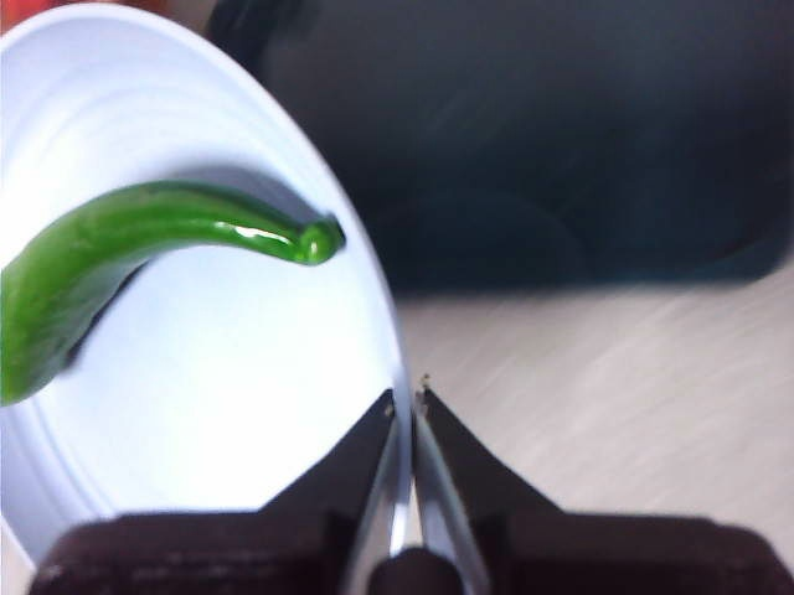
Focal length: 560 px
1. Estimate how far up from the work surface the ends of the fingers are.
123 mm
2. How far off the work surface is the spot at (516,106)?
0 mm
